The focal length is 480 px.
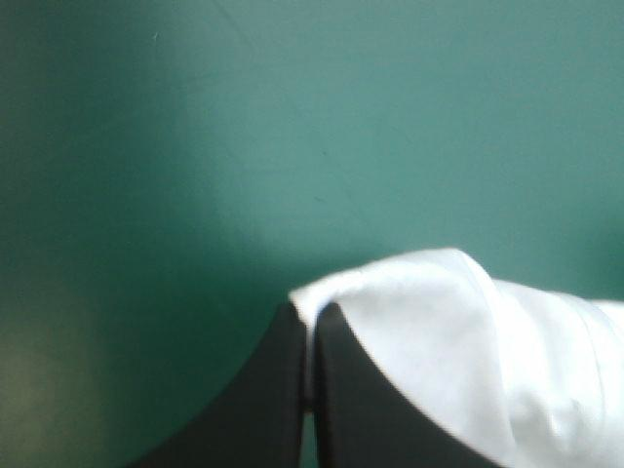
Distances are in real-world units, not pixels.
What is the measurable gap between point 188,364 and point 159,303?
3.0 centimetres

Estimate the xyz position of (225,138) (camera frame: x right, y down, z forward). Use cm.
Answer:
(-4.0, -3.5, 23.7)

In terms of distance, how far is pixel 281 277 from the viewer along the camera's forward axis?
23.1cm

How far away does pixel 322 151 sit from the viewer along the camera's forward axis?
0.243m

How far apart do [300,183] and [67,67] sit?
0.123 m

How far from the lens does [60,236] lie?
0.722 feet

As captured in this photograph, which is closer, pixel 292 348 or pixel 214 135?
pixel 292 348

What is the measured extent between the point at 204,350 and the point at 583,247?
0.658 ft

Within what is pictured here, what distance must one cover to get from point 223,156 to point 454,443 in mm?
190

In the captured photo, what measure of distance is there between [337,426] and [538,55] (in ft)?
0.854

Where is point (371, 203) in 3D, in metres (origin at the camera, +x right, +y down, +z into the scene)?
(0.032, -0.003, 0.243)

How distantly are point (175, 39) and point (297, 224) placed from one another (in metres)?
0.110

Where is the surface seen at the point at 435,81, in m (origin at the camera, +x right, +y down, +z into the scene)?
(0.068, -0.069, 0.259)

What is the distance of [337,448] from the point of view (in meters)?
0.062

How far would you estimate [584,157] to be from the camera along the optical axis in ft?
0.864

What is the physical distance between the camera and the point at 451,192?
250 millimetres

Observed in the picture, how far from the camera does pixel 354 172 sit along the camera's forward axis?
244mm

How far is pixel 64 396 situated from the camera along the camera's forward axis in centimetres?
21.1

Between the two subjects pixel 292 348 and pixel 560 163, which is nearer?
pixel 292 348

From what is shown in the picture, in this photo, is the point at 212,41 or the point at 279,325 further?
the point at 212,41

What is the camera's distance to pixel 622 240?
260 mm
